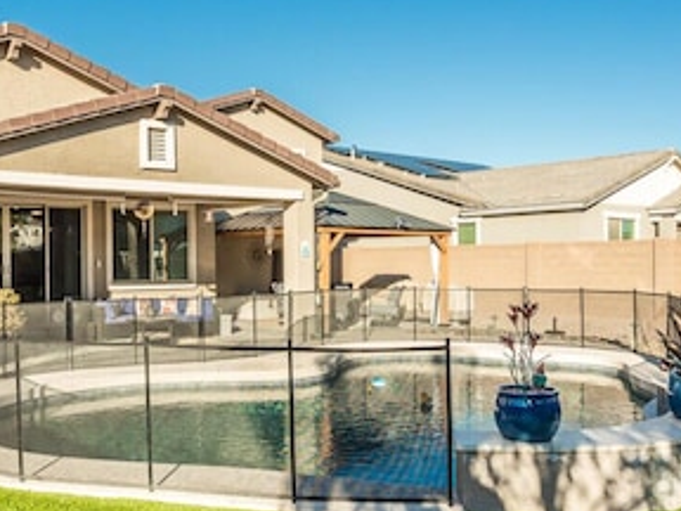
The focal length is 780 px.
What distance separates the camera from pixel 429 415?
1060cm

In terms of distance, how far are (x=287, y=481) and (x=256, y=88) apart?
55.2ft

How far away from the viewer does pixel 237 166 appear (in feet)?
50.8

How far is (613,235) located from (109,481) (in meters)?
25.4

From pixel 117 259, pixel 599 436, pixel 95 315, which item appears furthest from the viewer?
pixel 117 259

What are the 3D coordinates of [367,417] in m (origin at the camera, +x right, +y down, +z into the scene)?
(0.34, 2.22, 10.73)

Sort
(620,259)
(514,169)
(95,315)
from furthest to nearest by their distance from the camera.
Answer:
(514,169) > (620,259) > (95,315)

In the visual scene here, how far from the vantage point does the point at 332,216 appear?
64.7 feet

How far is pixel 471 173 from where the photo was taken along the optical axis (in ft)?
117

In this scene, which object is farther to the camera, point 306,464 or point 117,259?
point 117,259

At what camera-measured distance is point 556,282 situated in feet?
83.0

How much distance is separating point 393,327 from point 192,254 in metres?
4.94

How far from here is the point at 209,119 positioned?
585 inches

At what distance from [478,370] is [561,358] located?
149 centimetres

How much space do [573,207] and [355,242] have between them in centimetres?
747

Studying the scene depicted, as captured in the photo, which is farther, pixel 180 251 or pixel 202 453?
pixel 180 251

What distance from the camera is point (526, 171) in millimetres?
33813

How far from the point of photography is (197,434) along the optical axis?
951cm

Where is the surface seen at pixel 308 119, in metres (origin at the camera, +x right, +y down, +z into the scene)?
(-1.03, -4.02, 23.28)

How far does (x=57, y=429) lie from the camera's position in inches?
357

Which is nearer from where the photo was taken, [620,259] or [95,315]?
[95,315]

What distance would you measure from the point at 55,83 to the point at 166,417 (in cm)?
869

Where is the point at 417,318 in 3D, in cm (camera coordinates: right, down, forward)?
(167, 143, 1802)
